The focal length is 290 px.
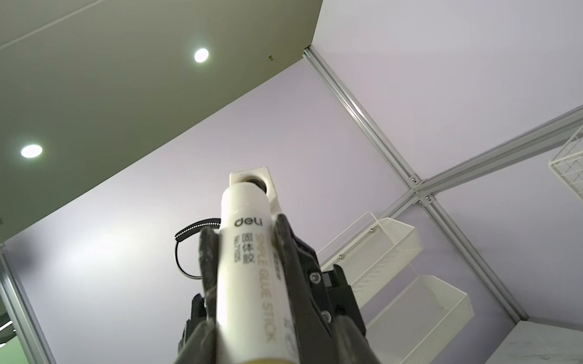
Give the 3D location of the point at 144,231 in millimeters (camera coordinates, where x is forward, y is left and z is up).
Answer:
(778, 410, -126)

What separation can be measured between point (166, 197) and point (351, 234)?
0.541 meters

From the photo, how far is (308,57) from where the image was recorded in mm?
973

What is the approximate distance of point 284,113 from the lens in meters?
0.919

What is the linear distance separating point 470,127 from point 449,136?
0.213 ft

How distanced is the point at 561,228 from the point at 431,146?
29.3 centimetres

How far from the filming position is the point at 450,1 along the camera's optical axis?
53.4cm

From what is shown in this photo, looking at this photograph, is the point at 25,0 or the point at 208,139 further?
the point at 25,0

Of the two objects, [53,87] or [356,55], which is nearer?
[356,55]

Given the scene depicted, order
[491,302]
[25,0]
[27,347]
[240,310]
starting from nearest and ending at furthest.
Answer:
[240,310]
[27,347]
[491,302]
[25,0]

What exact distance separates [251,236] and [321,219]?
29.65 inches

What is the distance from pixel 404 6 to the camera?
2.003 ft

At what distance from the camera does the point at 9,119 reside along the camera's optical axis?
1688mm

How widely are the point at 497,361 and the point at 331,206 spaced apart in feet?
1.698

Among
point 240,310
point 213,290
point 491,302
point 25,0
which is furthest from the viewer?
point 25,0

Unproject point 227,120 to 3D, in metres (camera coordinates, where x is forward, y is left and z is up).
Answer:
(0.890, 0.202, 0.182)

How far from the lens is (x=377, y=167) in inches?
36.01

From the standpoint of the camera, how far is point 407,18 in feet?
2.040

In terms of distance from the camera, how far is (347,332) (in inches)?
3.39

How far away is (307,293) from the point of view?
0.122 meters

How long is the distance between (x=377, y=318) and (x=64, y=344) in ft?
2.588

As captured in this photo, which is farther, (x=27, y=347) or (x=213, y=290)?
(x=27, y=347)

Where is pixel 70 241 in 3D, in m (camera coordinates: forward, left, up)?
(0.744, 0.599, -0.150)
